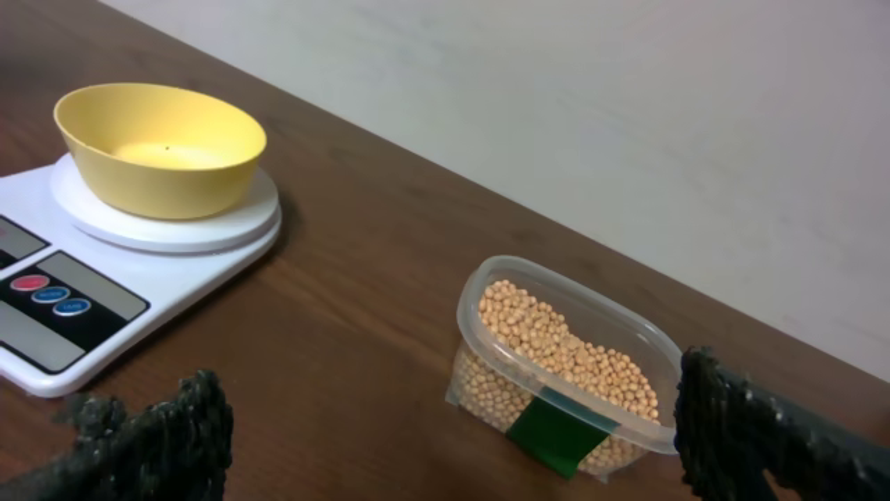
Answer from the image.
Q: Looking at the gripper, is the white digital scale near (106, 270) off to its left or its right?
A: Left
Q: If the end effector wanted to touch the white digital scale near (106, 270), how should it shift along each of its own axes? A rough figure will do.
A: 20 centimetres left, then 5 centimetres down, then 16 centimetres forward
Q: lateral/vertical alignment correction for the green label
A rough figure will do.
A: 6 centimetres right, then 14 centimetres down
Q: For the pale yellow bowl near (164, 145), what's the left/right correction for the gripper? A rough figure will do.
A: 21 centimetres left
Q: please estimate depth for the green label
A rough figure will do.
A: 27 centimetres
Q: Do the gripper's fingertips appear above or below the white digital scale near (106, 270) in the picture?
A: Below
